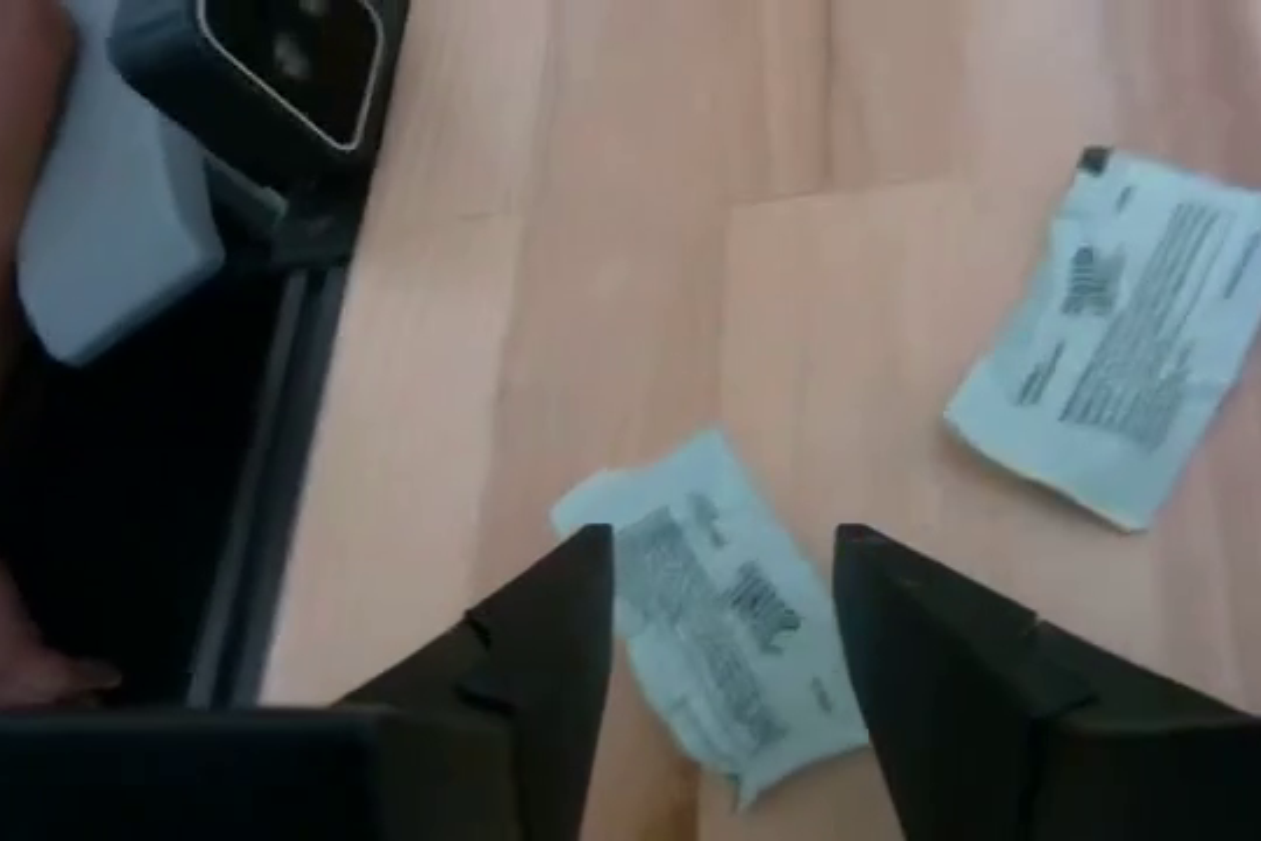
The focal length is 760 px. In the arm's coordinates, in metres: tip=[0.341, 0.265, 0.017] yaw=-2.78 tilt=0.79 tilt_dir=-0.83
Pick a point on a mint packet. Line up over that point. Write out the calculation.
Mint packet: pixel (720, 594)
Where the gripper would land: (753, 574)
Offset right in the image ≈ -0.006 m
Offset up in the image ≈ -0.003 m
Image right, in the arm's axes = (cos(yaw), sin(yaw)) = (cos(-2.78), sin(-2.78)) = (-0.935, -0.354)
Image up, in the arm's axes = (-sin(yaw), cos(yaw)) = (0.354, -0.935)
Move = offset right · image right + offset up · image up = -0.006 · (-0.935, -0.354) + (-0.003) · (0.354, -0.935) = (0.005, 0.005) m
New position = tip + move = (0.341, 0.265) + (0.005, 0.005) = (0.346, 0.270) m
Distance to move = √(0.005² + 0.005²) = 0.007 m
Lined up already (within 0.02 m)? 0.007 < 0.02, so yes
